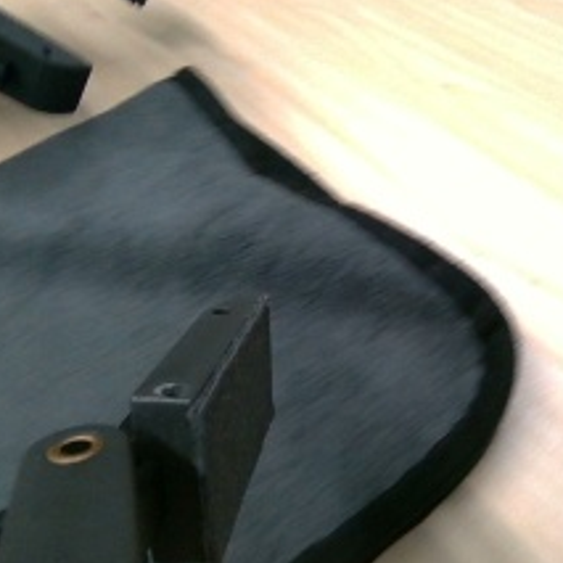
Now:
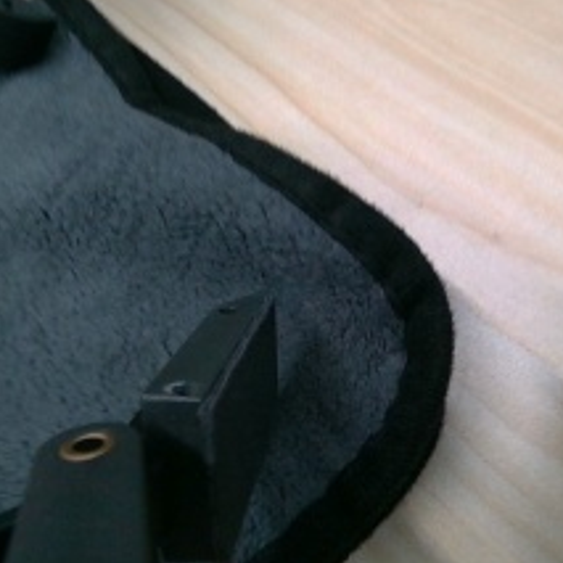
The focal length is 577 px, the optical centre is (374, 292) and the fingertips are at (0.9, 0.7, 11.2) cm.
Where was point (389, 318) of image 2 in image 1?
[473, 341]
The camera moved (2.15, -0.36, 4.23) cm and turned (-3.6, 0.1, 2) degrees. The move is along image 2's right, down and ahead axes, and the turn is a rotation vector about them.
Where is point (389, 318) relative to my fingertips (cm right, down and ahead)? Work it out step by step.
Same point in image 1: (473, 341)
Lens distortion: small
Corrected for the turn = (473, 341) rotated by (3.6, -0.1, -2) degrees = (473, 301)
Shift in x = 473 - 389 = 84 px
Pixels from centre = 473 - 374 = 99 px
Depth = (focal length * move right - pixels from centre * move ahead) / shift = (577 * 2.15 - 99 * 4.23) / 84 = (1240.55 - 418.77) / 84 = 821.78 / 84 = 9.8 cm
Right of the camera = (x - centre x) * depth / focal length = (389 - 374) * 9.8 / 577 = 0.3 cm
Down from the camera = (y - centre y) * depth / focal length = (318 - 292) * 9.8 / 577 = 0.4 cm
From the fingertips = (right, down, depth) - fingertips = (0.3, 0.4, 9.8) - (0.9, 0.7, 11.2) = (-0.6, -0.3, -1.4) cm
If I closed now, would that point be between the fingertips? yes
